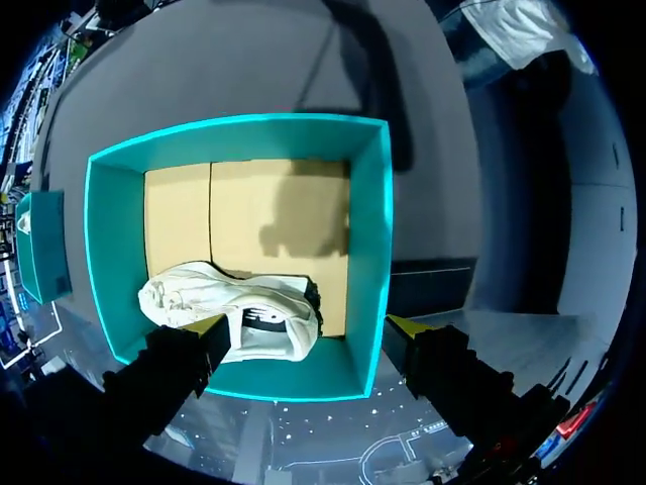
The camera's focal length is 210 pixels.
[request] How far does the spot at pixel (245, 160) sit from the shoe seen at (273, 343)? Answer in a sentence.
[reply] In the real scene, the shoe seen at (273, 343) and the spot at pixel (245, 160) are separated by 258 mm, point to point.
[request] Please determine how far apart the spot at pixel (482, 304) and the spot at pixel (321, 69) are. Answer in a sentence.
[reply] The vector from the spot at pixel (482, 304) to the spot at pixel (321, 69) has a length of 578 mm.
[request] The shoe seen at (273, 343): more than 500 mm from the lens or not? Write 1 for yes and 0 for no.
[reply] 0
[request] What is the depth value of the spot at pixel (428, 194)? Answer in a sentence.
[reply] The spot at pixel (428, 194) lies at roughly 320 mm from the camera.
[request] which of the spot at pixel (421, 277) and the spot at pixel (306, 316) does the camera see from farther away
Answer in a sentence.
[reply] Of the spot at pixel (421, 277) and the spot at pixel (306, 316), the more remote from the camera is the spot at pixel (421, 277).
